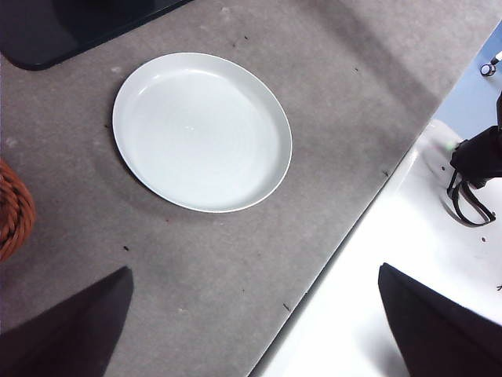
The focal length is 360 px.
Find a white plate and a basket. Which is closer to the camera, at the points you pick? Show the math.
White plate: at (202, 133), depth ≈ 38.3 cm
Basket: at (16, 200), depth ≈ 24.1 cm
Depths: 24.1 < 38.3
Answer: basket
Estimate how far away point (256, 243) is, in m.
0.362
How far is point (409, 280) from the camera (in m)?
0.106
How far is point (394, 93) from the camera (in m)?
0.528
